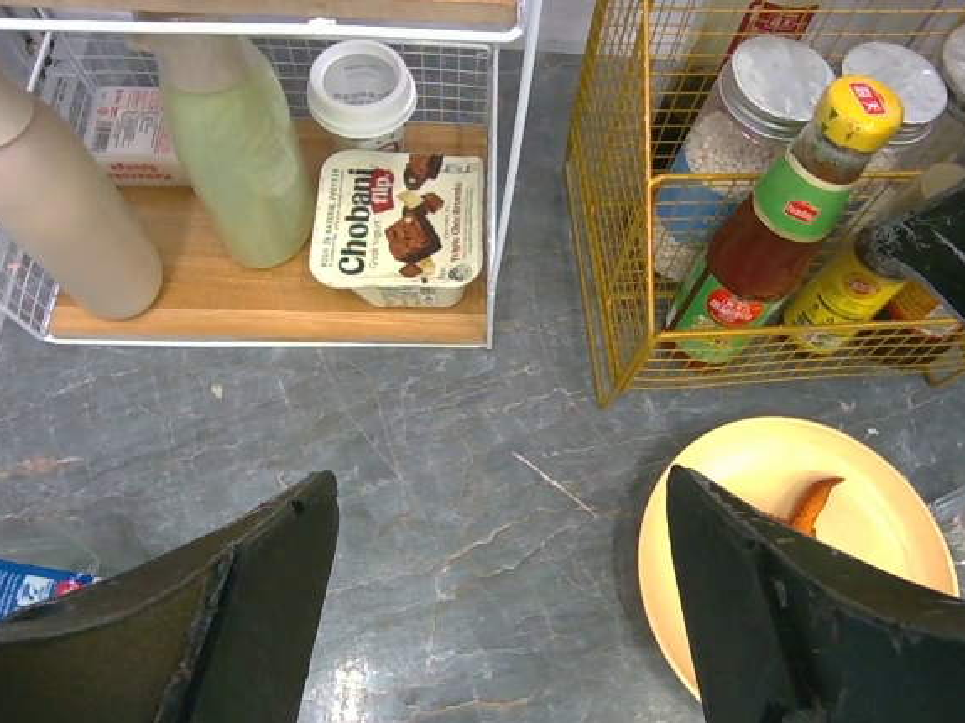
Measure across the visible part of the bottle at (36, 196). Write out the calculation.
True span ≈ 5.8 cm
Edges: (6, 227), (84, 149)
Span in pixels = sqrt((84 - 6)^2 + (227 - 149)^2) = 110 px
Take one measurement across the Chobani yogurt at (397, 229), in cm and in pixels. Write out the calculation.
True span ≈ 10.7 cm
Edges: (394, 305), (402, 152)
Span in pixels = sqrt((402 - 394)^2 + (305 - 152)^2) = 153 px
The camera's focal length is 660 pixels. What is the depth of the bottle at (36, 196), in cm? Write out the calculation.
Distance from the camera = focal length * true span / span in pixels = 660 * 5.8 / 110 = 34.8 cm
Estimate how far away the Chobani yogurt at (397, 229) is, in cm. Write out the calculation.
Distance from the camera = focal length * true span / span in pixels = 660 * 10.7 / 153 = 46.2 cm
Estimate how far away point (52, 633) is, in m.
0.062
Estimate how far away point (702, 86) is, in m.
0.403
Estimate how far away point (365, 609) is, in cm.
39.3
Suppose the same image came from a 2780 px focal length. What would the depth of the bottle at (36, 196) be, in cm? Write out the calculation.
Distance from the camera = focal length * true span / span in pixels = 2780 * 5.8 / 110 = 146.6 cm
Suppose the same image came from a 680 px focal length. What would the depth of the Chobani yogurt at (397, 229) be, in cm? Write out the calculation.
Distance from the camera = focal length * true span / span in pixels = 680 * 10.7 / 153 = 47.6 cm
